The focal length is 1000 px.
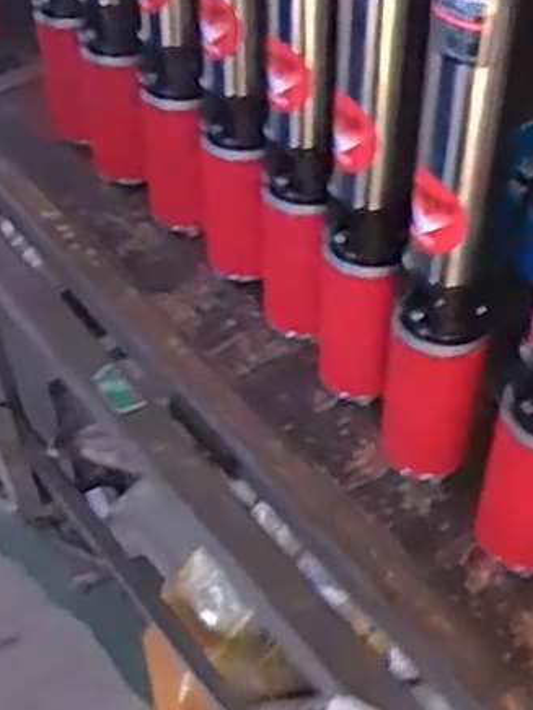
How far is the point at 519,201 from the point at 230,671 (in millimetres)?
983

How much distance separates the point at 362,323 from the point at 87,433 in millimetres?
961

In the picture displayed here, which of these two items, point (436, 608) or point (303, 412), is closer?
point (436, 608)

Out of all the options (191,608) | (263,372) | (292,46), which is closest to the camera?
(292,46)

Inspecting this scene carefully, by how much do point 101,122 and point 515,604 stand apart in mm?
675

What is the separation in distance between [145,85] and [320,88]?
0.875 feet

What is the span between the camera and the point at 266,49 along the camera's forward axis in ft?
2.511

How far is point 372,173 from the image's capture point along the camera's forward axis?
2.397ft

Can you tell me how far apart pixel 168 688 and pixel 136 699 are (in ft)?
0.227

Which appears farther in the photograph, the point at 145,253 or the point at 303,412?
the point at 145,253

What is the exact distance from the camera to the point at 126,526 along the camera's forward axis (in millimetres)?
1652

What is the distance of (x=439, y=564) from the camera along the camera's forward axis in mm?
812

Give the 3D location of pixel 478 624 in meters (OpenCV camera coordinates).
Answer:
(0.163, 0.205, 0.782)

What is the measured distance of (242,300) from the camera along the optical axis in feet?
3.372

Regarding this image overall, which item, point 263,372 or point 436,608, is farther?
point 263,372

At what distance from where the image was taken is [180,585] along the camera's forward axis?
1532 mm

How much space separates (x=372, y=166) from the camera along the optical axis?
72.4 cm

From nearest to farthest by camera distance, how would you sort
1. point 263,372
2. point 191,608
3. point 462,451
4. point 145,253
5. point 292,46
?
point 292,46
point 462,451
point 263,372
point 145,253
point 191,608

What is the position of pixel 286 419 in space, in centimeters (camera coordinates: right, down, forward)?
(1.9, 5.6, 91.5)

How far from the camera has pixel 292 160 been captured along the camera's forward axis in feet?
2.747

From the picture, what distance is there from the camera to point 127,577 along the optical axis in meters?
1.575

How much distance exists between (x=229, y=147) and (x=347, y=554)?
1.234 ft

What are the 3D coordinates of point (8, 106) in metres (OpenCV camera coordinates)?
(-0.316, -0.308, 1.250)
